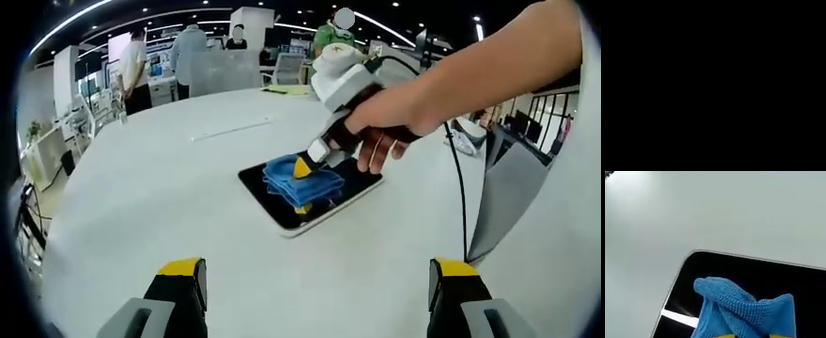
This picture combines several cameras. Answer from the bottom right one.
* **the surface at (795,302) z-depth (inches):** 5.1
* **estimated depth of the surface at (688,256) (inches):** 7.4
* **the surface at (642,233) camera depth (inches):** 9.7
